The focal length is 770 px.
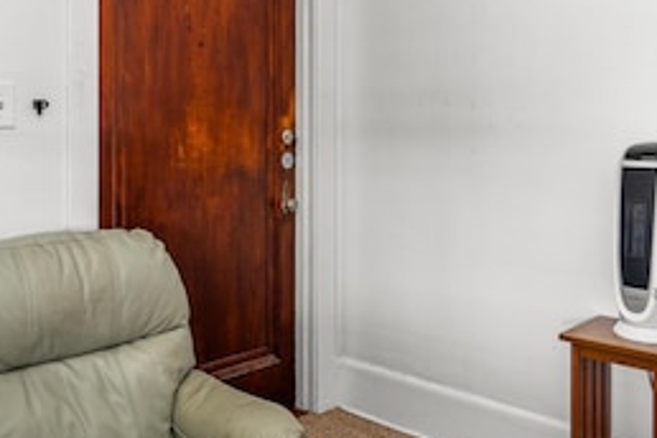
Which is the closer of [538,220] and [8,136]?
[8,136]

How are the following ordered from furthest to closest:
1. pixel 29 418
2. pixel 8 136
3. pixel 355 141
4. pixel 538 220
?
1. pixel 355 141
2. pixel 538 220
3. pixel 8 136
4. pixel 29 418

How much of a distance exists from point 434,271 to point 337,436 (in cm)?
74

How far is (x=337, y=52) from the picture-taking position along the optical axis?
3222 mm

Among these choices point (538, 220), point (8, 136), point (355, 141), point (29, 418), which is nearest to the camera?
point (29, 418)

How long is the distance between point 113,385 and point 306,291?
4.51ft

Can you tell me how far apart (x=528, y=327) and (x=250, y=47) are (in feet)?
4.77

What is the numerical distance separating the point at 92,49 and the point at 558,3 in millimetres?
1552

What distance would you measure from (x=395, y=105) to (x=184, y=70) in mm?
864

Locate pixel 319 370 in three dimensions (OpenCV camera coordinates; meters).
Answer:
(-0.05, 0.62, 3.29)

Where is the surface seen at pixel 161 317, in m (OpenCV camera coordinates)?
(-0.47, 0.27, 2.12)

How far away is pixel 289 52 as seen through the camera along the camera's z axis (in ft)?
10.3

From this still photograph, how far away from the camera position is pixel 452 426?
9.94ft

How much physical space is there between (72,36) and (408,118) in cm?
135

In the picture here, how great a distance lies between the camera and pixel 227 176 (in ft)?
9.62

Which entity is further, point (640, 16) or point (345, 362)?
point (345, 362)

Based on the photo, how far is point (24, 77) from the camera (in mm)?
2175

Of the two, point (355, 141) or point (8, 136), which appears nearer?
point (8, 136)

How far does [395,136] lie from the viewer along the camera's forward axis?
3098mm

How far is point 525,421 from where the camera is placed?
282 cm

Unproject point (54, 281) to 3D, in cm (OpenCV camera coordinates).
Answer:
(-69, 15, 189)

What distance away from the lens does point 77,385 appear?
74.9 inches

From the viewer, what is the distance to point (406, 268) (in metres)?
3.13
